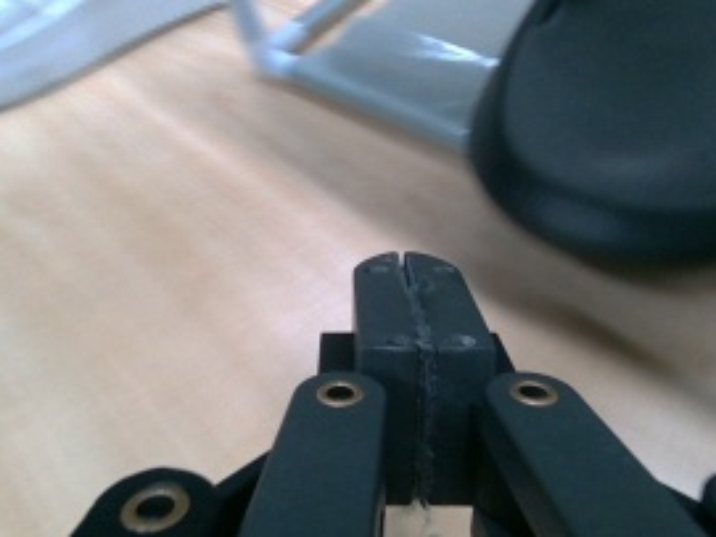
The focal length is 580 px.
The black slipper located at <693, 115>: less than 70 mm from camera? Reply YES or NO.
NO.
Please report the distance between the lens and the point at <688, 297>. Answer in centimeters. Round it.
15
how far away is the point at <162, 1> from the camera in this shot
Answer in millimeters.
289
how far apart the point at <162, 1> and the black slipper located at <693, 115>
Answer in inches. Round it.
10
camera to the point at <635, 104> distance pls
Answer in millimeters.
139
